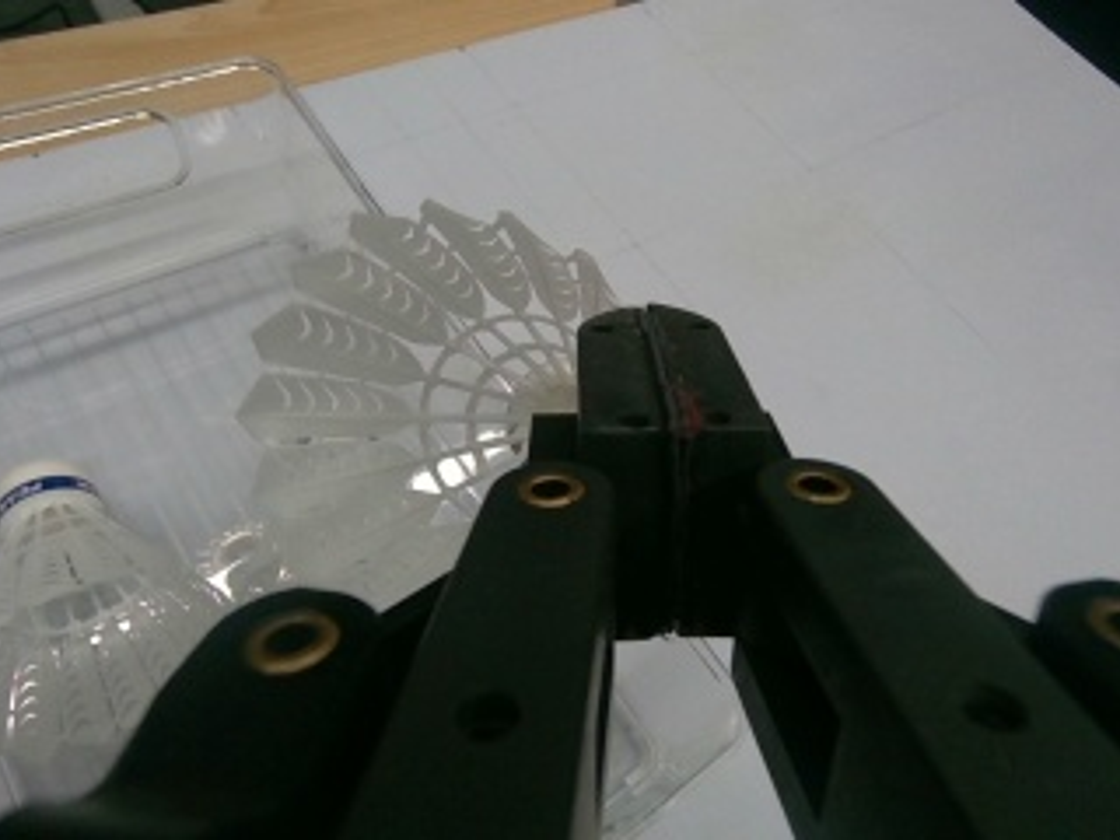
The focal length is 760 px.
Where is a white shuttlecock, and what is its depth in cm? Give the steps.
Position in the image: (92, 610)
Endpoints: (48, 757), (118, 522)
Span in the image = √((118 − 48)² + (757 − 522)²) = 245 px
Real span ≈ 6.3 cm
Depth = focal length × real span ÷ span in the image = 760 × 6.3 ÷ 245 = 19.5 cm
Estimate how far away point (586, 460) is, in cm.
9.1
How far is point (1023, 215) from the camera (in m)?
0.420
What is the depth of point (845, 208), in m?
0.392
